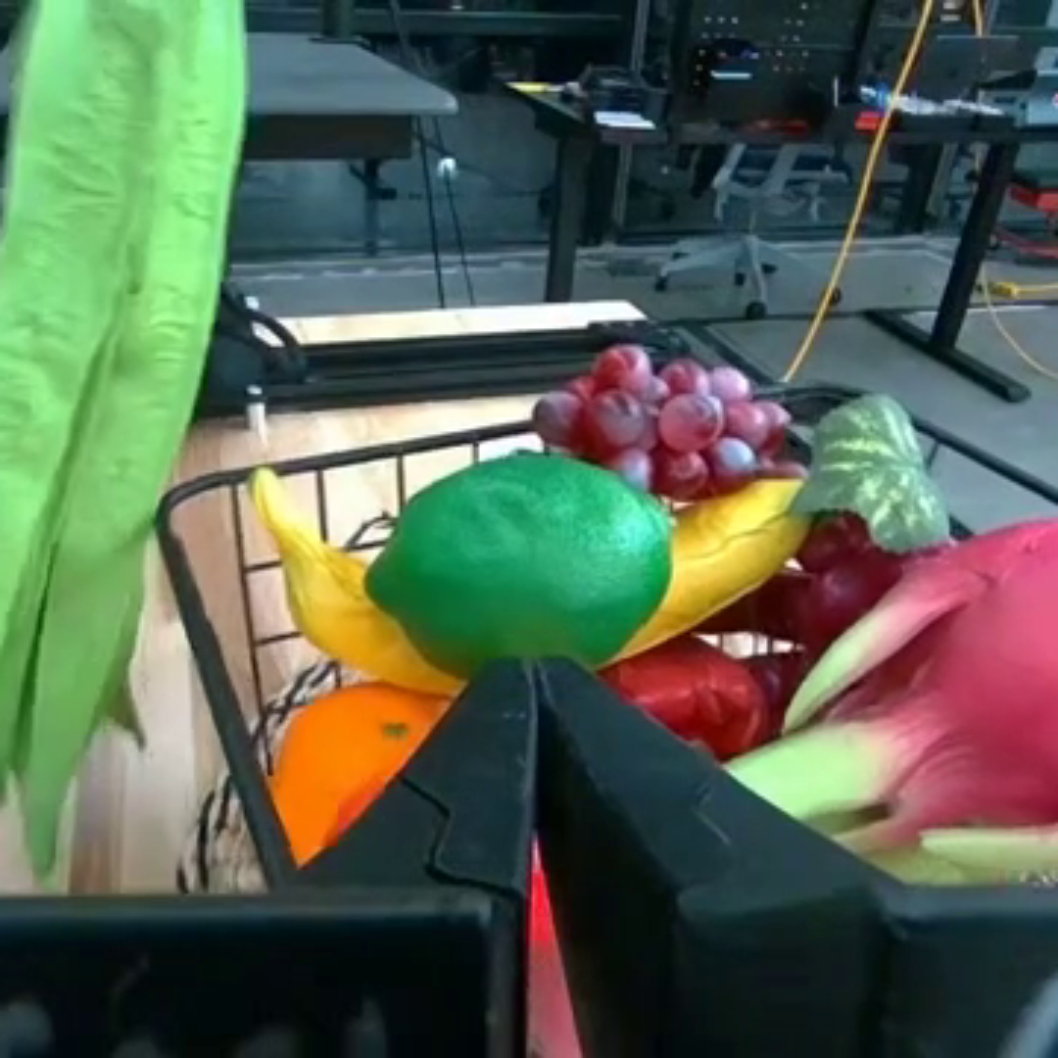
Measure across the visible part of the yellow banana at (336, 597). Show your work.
Physical size ≈ 2.3 cm
Edges: (297, 629), (366, 574)
Apparent size = √((366 − 297)² + (629 − 574)²) = 88 px
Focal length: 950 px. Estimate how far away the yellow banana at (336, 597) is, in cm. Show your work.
Distance = focal length × physical size / apparent size = 950 × 2.3 / 88 = 24.8 cm
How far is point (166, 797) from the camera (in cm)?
35.5
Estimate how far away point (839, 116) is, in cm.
216.7
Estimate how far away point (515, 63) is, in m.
3.391
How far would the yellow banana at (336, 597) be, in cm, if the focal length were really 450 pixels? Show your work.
Distance = focal length × physical size / apparent size = 450 × 2.3 / 88 = 11.8 cm
